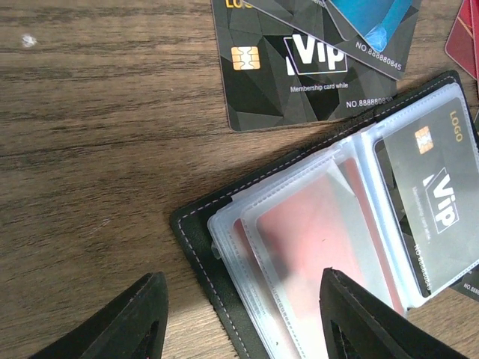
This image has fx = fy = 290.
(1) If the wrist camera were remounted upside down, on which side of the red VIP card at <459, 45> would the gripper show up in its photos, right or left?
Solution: right
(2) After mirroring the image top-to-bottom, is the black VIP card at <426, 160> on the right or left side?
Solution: right
